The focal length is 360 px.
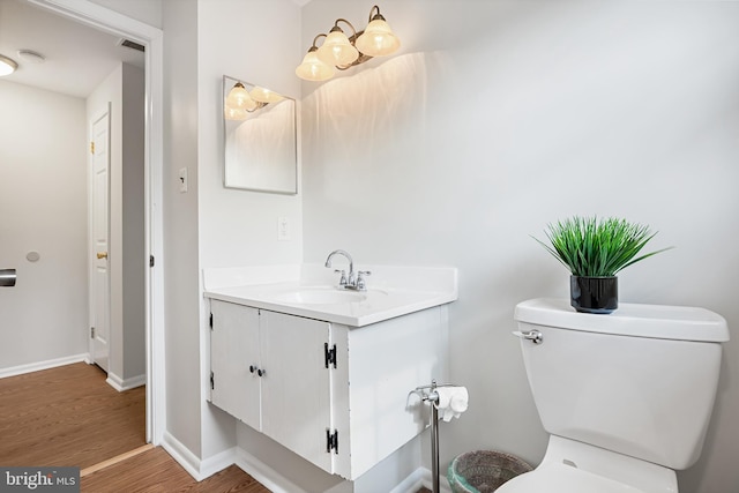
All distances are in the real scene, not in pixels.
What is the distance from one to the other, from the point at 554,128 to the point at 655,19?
360mm

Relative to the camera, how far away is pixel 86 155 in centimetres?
314

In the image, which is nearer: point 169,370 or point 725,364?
point 725,364

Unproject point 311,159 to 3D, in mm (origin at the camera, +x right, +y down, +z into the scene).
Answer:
(-307, -457, 1898)

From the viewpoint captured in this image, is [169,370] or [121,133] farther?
[121,133]

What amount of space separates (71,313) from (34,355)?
381 mm

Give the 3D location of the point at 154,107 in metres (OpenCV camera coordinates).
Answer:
(-1.06, -0.68, 1.77)

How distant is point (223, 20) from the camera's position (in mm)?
1620

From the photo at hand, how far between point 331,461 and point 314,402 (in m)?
0.17

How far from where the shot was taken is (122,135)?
2516mm

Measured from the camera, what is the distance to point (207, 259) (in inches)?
61.2

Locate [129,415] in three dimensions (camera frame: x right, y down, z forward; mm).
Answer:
(-1436, 1010, 2158)

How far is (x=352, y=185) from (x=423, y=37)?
2.22 feet

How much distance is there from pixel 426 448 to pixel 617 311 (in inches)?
36.5

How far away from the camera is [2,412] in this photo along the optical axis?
2.18 m

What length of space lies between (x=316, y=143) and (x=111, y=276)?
6.43 feet

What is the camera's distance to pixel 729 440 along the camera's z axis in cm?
92

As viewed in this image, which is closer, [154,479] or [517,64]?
[517,64]

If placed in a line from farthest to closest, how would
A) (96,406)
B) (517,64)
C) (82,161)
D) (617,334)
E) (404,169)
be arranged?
(82,161), (96,406), (404,169), (517,64), (617,334)

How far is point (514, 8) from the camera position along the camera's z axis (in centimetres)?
124

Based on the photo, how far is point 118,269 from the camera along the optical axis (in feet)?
8.39

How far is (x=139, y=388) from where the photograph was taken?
257 centimetres

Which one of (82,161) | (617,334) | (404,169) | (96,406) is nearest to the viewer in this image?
(617,334)
